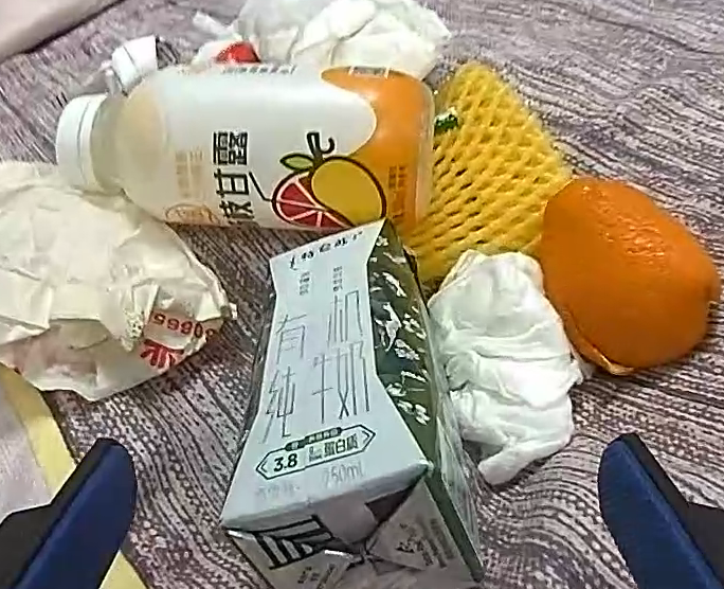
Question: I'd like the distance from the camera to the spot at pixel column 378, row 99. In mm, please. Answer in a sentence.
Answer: The z-distance from the camera to the spot at pixel column 378, row 99 is 210 millimeters.

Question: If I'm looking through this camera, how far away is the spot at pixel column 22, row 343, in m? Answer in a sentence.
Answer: The spot at pixel column 22, row 343 has a depth from the camera of 0.19 meters.

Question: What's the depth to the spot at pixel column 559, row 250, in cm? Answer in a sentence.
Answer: In camera coordinates, the spot at pixel column 559, row 250 has a depth of 21 centimeters.

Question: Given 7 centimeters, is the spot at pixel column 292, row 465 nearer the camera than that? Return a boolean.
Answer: False

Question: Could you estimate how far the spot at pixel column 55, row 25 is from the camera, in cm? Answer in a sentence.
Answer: The spot at pixel column 55, row 25 sits 51 centimeters from the camera.

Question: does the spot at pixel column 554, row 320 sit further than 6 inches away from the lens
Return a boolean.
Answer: True

